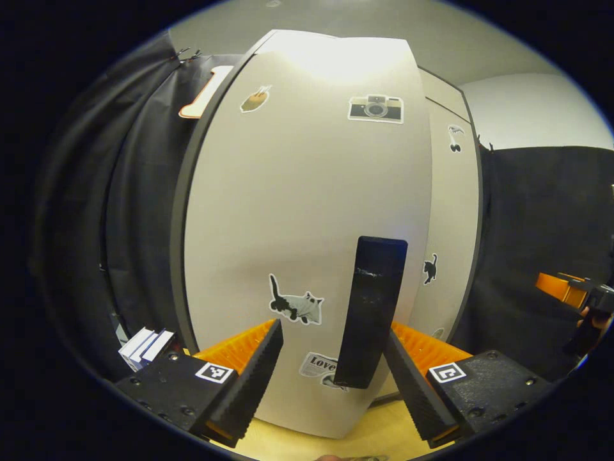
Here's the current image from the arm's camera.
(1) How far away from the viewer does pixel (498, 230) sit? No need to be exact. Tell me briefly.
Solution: I'd say 52 cm.
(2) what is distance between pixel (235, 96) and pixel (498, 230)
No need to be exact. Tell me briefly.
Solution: Just about 89 cm.
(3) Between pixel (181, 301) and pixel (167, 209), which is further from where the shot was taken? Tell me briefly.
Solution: Farther: pixel (167, 209)
